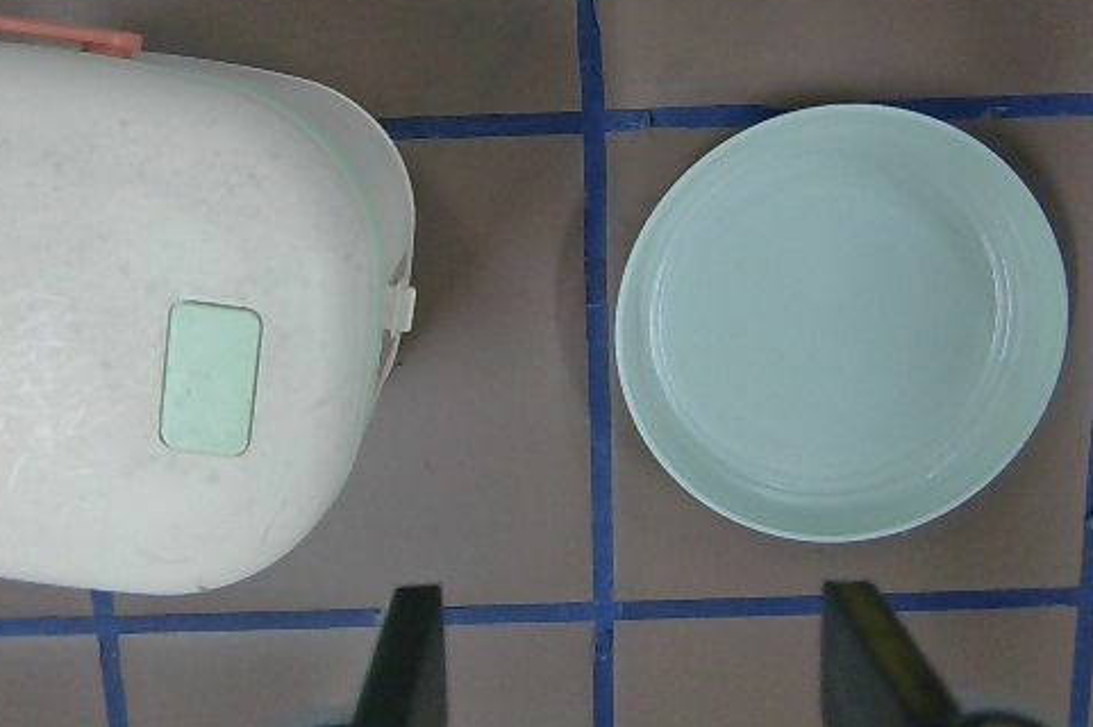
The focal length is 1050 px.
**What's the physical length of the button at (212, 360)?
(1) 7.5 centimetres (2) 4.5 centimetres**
(2) 4.5 centimetres

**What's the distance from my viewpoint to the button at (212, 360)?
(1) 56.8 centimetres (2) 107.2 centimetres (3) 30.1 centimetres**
(3) 30.1 centimetres

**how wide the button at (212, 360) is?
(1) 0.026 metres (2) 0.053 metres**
(1) 0.026 metres

